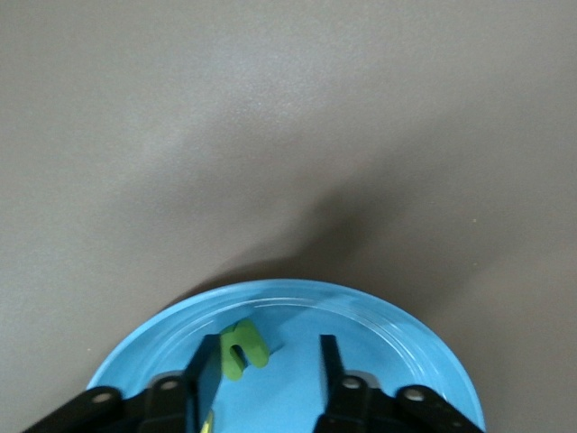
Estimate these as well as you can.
**Compute the depth of point (252, 73) in camera coordinates. No need to be exact.**
0.15 meters.

**Compute the norm of the vector from point (93, 142) to the green arch letter at (253, 347). No need to be exact.**
0.12 meters.

**The blue plate at (406, 343) is how far from the camera? No need to be exact.**
0.16 meters.

**How far off is the green arch letter at (253, 347) from whoever took this picture? No need to be exact.**
0.17 meters.

**How far away from the viewer does point (130, 299) sit? No need to be exact.**
0.17 meters.

